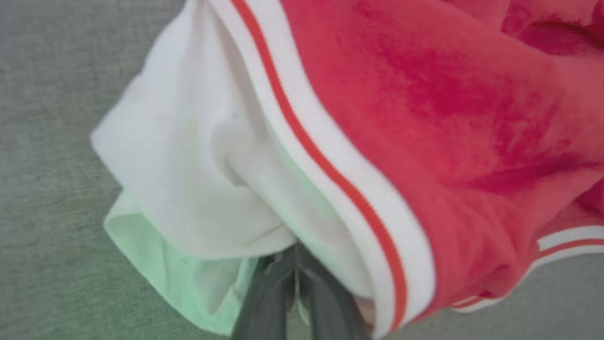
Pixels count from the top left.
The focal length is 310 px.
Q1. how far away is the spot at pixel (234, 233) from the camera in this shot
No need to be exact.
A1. Approximately 0.08 meters

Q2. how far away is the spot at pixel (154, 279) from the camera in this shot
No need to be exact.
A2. Approximately 0.10 meters

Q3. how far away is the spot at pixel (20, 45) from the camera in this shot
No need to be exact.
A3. Approximately 0.10 meters

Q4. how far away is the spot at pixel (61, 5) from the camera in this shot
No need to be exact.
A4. Approximately 0.10 meters

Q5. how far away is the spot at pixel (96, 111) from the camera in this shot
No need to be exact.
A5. Approximately 0.10 meters

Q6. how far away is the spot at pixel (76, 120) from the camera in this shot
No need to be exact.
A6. Approximately 0.10 meters

